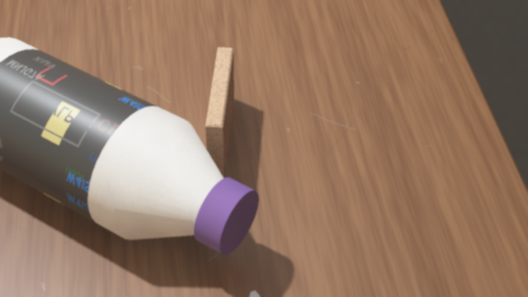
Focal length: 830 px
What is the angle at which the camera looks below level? 47°
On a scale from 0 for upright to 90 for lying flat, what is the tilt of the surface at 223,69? 90°
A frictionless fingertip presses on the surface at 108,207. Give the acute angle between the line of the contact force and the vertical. 75°
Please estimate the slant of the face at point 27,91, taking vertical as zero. 73°
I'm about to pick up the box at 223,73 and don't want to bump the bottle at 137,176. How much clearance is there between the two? 0.5 centimeters
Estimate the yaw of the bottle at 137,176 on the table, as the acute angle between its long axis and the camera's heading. 59°
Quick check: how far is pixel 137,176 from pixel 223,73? 8.7 centimeters
